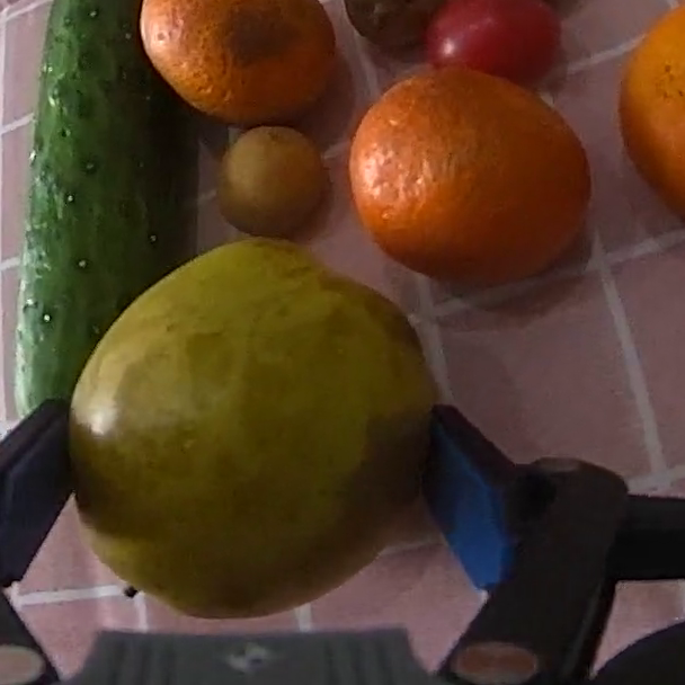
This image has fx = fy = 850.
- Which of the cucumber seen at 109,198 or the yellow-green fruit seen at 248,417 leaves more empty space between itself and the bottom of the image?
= the cucumber
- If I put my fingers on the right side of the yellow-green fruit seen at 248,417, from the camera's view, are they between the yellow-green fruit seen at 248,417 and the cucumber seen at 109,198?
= no
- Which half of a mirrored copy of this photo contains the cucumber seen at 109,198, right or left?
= right
